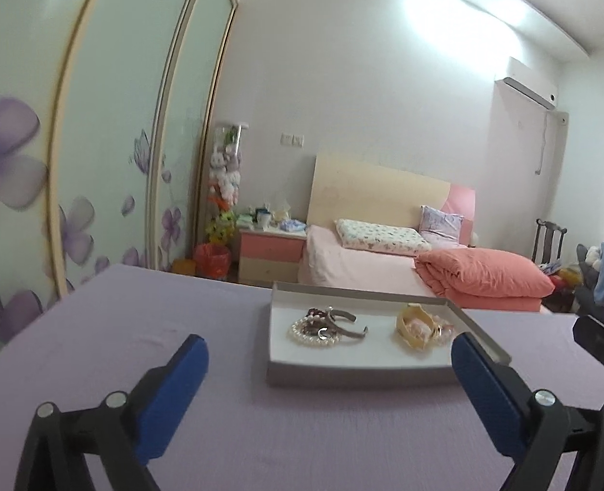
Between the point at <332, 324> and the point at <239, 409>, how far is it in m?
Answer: 0.20 m.
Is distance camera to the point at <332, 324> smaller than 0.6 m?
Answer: Yes.
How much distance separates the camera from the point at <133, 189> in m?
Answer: 1.20 m.
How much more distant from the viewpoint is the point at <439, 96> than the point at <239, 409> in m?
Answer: 1.91 m.
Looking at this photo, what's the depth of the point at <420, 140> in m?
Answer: 2.25 m.
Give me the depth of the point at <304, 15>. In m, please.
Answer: 1.91 m.
